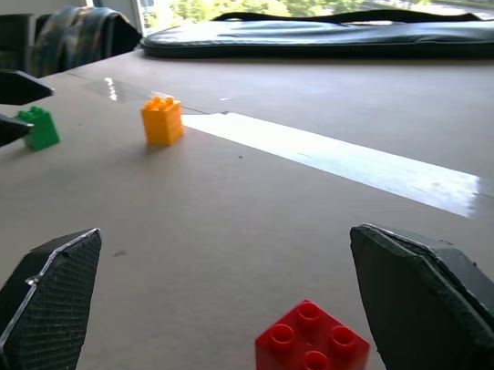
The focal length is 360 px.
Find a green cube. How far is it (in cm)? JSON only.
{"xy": [43, 137], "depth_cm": 40.0}
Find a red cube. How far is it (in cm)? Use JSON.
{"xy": [310, 358], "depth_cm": 12.6}
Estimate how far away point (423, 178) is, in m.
0.281
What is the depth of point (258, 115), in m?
0.425
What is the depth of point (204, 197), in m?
0.288
